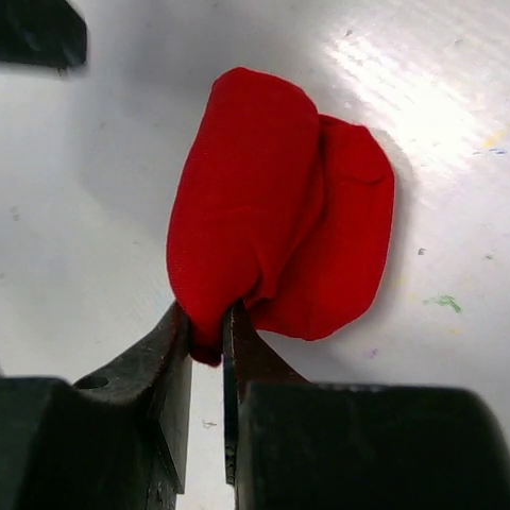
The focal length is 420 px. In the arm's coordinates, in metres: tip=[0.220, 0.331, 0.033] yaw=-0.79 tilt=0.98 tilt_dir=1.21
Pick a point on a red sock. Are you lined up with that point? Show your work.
Red sock: pixel (275, 202)
Where the gripper would land if it went straight down: (242, 297)
Error right in the image ≈ 0.033 m
Error up in the image ≈ 0.033 m
Image right, in the arm's axes = (cos(yaw), sin(yaw)) = (cos(-0.79), sin(-0.79)) = (0.704, -0.710)
Image up, in the arm's axes = (-sin(yaw), cos(yaw)) = (0.710, 0.704)
Move = error right · image right + error up · image up = 0.033 · (0.704, -0.710) + 0.033 · (0.710, 0.704) = (0.047, 0.000) m
New position = tip + move = (0.220, 0.331) + (0.047, 0.000) = (0.267, 0.331) m
Length of the move = √(0.047² + 0.000²) = 0.047 m
Lined up (within 0.02 m)? 0.047 ≥ 0.02, so no
